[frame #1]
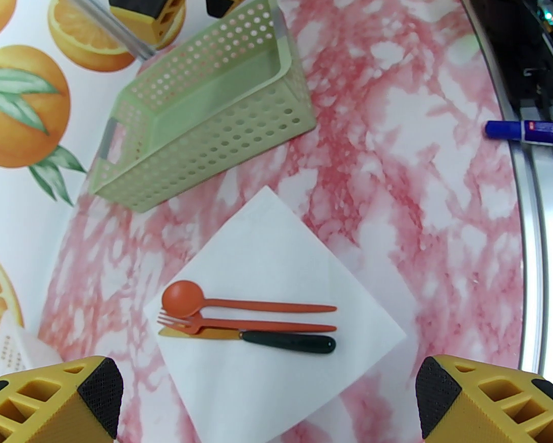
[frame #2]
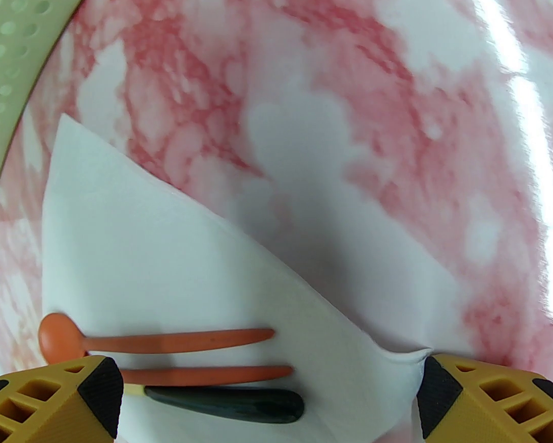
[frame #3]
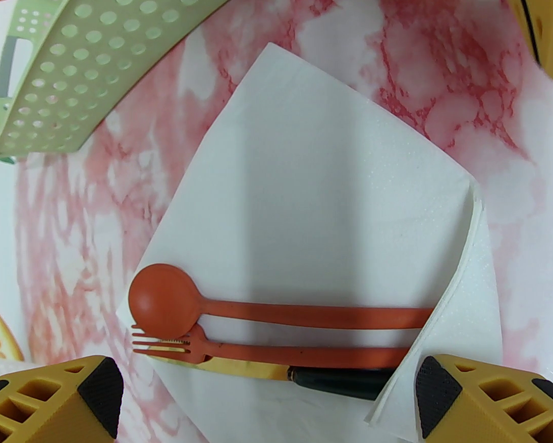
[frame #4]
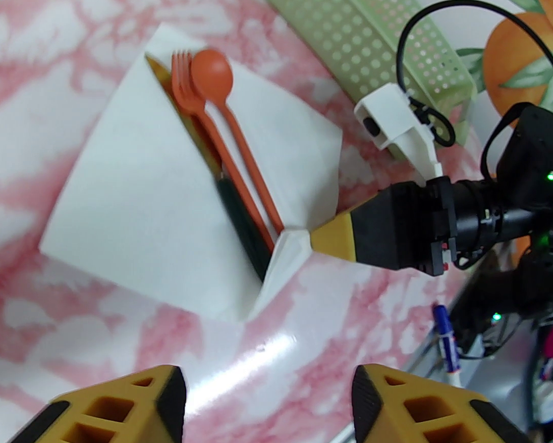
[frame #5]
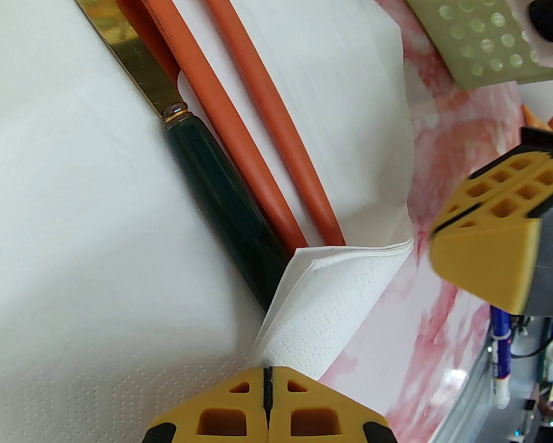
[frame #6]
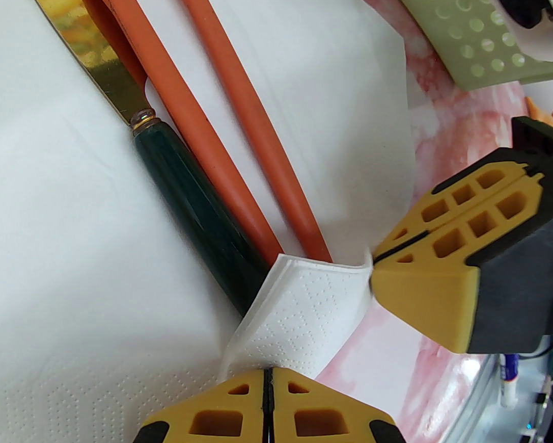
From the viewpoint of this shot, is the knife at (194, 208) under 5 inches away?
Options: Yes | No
Yes
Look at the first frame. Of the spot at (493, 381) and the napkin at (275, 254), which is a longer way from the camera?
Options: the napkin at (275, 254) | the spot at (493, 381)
the napkin at (275, 254)
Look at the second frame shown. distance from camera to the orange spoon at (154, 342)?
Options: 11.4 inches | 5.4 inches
5.4 inches
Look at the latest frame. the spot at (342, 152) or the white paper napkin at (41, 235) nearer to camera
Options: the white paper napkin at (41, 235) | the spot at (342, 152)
the white paper napkin at (41, 235)
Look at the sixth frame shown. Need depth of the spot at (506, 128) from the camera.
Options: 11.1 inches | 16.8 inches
11.1 inches
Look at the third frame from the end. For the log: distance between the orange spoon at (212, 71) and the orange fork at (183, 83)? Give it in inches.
0.9 inches
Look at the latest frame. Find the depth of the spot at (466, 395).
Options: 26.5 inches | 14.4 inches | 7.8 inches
7.8 inches
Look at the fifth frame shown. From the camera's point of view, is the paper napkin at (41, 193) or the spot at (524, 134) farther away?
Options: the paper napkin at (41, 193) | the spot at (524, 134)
the spot at (524, 134)
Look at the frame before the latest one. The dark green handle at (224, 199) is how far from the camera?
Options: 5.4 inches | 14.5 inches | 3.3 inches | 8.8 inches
3.3 inches
